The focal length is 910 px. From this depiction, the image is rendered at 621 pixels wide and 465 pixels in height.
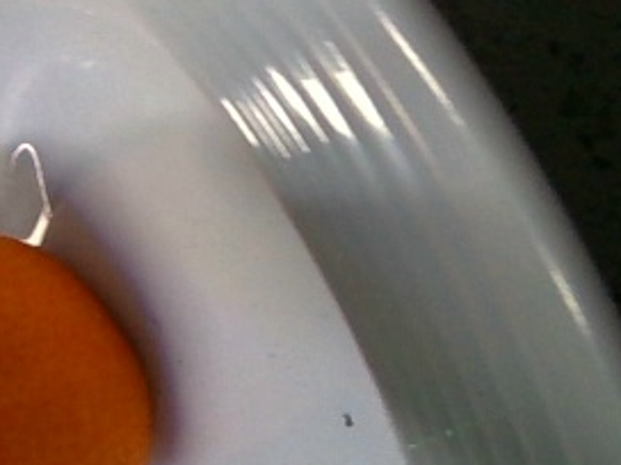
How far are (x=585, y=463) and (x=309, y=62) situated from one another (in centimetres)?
3.4

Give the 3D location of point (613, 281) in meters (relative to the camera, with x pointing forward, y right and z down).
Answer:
(0.098, 0.030, 0.005)

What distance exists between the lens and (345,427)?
0.419ft

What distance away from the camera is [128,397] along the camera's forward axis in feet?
0.51

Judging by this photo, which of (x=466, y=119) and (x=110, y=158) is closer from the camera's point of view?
(x=466, y=119)

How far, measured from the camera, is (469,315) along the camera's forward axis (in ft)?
0.22

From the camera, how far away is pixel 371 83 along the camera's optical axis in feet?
0.21

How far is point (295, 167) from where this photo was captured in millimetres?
74

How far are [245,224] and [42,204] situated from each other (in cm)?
5.5

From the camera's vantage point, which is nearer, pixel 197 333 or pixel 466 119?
pixel 466 119

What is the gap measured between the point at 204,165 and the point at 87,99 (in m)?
0.03

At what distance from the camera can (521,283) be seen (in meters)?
0.06

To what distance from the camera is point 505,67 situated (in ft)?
0.30

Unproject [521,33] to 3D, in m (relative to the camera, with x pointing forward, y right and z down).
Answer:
(0.090, 0.020, -0.020)

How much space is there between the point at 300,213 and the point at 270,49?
0.55 inches

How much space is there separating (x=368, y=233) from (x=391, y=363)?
1.2 cm

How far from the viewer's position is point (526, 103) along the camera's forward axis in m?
0.09

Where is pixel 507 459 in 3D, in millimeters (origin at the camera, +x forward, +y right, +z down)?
(72, 14, 17)

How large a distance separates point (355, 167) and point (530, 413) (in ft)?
0.07

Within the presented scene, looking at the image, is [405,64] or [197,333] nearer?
[405,64]

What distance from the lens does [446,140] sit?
0.205ft
